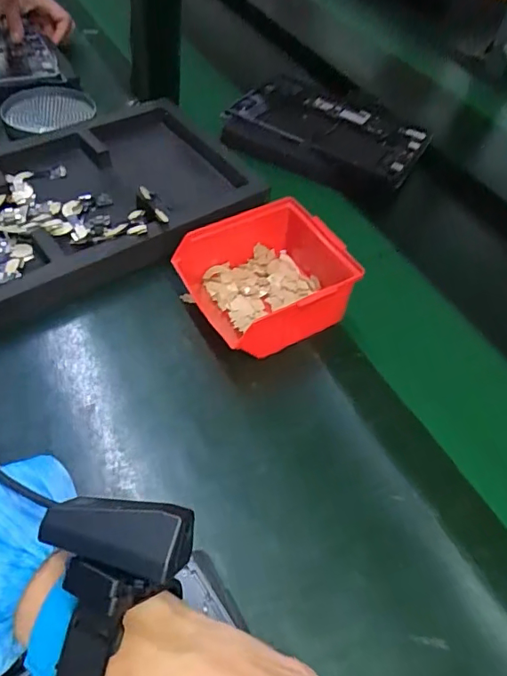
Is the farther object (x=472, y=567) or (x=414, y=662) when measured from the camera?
(x=472, y=567)

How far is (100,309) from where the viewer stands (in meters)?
0.464

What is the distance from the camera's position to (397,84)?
3.908 ft

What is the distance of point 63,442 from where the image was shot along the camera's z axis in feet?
1.254

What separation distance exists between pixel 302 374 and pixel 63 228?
283 mm

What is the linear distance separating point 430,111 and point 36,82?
91.7cm

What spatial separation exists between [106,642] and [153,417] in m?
0.185

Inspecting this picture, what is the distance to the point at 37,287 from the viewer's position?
0.442m

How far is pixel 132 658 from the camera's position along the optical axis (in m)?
0.237

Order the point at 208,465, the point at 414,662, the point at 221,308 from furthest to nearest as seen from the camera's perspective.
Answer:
the point at 221,308, the point at 208,465, the point at 414,662

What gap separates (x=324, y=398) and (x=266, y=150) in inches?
14.23

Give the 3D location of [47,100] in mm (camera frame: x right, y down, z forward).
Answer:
(-271, -314, 656)

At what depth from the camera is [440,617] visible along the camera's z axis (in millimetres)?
331

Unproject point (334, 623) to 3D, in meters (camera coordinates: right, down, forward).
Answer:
(0.054, 0.189, 0.328)

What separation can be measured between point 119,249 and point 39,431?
0.183 m

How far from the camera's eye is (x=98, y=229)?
51.1 centimetres

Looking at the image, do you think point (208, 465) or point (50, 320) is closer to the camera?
point (208, 465)

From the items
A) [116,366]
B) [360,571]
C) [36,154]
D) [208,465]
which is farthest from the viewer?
[36,154]

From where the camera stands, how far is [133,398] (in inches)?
16.09

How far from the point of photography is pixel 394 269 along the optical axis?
1.770 ft

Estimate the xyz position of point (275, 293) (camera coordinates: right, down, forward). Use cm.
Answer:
(2.1, -4.3, 48.2)

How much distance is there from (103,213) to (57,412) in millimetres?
233

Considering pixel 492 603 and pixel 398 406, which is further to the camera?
pixel 398 406
